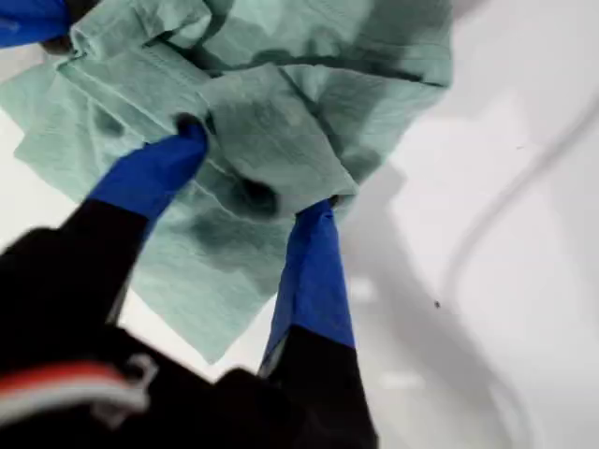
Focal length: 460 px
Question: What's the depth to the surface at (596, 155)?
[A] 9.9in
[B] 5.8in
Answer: B

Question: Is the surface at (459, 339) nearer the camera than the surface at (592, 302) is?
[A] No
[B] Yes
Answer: A

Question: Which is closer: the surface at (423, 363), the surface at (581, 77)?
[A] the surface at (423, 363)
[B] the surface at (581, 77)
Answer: B

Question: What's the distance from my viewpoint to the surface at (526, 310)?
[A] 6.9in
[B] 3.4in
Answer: A

